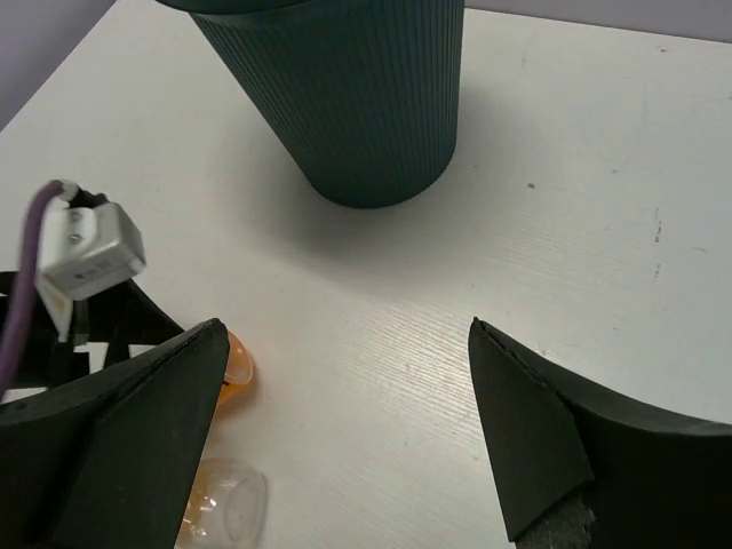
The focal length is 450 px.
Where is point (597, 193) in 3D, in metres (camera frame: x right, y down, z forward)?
(0.206, -0.078, 0.397)

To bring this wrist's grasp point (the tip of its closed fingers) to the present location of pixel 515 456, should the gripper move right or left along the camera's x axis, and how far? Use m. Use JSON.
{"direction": "right", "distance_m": 0.041}

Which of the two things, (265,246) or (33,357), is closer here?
(33,357)

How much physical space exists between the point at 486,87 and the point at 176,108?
384mm

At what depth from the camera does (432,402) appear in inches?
13.95

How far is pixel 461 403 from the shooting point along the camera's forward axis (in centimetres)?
34.9

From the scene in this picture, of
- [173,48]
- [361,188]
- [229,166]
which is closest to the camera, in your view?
[361,188]

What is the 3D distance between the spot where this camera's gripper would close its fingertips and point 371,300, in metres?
0.25

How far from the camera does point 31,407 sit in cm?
7.5

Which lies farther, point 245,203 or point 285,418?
point 245,203

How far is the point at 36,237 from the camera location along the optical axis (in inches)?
8.67

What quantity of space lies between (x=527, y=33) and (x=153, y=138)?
0.46 m

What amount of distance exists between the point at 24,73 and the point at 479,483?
0.83m

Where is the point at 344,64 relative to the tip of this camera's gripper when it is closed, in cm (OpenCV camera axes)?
(-0.6, -14.5, 11.4)

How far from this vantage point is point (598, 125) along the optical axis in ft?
1.40

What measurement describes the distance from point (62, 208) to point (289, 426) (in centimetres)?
23.0

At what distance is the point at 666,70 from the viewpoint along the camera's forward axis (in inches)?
17.10

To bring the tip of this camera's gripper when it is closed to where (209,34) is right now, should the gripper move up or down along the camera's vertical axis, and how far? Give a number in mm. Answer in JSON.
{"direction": "up", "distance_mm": 163}

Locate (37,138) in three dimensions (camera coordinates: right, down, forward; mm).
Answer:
(-453, -196, 609)

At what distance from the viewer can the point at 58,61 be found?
70.1 centimetres

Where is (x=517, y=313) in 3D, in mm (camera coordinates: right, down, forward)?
(125, 27, 369)

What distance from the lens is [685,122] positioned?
1.335 feet

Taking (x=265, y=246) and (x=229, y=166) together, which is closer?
(x=265, y=246)

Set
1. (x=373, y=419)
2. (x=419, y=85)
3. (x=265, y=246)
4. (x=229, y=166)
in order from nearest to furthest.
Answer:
(x=419, y=85) < (x=373, y=419) < (x=265, y=246) < (x=229, y=166)

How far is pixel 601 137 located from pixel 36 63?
79.6cm

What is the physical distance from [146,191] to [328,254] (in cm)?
25.1

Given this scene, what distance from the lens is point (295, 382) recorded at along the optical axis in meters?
0.39
